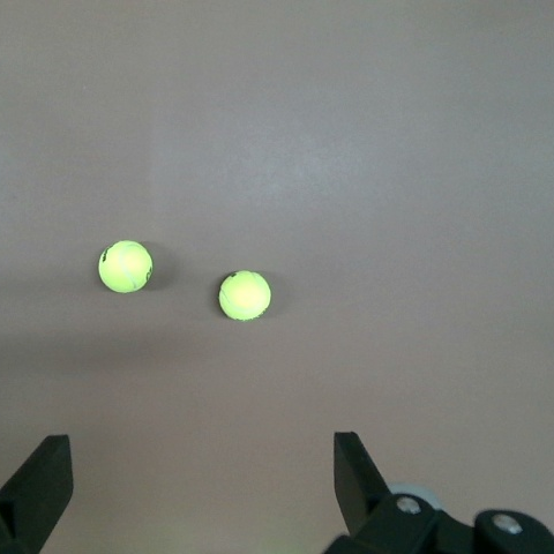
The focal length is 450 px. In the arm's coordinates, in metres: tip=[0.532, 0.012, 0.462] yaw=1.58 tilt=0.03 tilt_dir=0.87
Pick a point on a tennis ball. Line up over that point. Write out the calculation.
Tennis ball: pixel (126, 262)
Spot straight below the gripper: (213, 277)
Offset right in the picture ≈ -0.107 m
Offset up in the picture ≈ 0.028 m
Picture right, in the arm's axes = (cos(yaw), sin(yaw)) = (cos(1.58), sin(1.58)) = (-0.009, 1.000)
Picture up, in the arm's axes = (-sin(yaw), cos(yaw)) = (-1.000, -0.009)
Move = offset right · picture right + offset up · picture up = -0.107 · (-0.009, 1.000) + 0.028 · (-1.000, -0.009) = (-0.027, -0.107) m
Goal = tip + move = (0.532, 0.012) + (-0.027, -0.107) = (0.505, -0.095) m
Distance to move = √((-0.027)² + (-0.107)²) = 0.110 m
Lined up before moving (within 0.02 m)? 0.110 ≥ 0.02, so no
